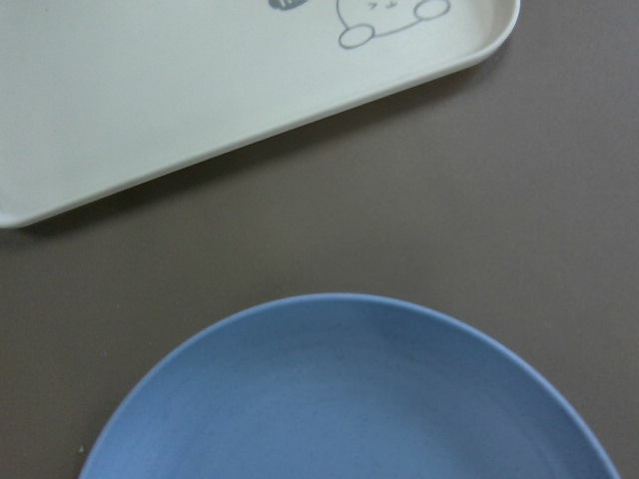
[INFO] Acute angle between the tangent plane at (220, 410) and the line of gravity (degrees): 62
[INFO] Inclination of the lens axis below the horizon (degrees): 76
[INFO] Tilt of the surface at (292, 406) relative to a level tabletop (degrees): 9
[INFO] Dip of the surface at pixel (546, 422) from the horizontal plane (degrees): 38
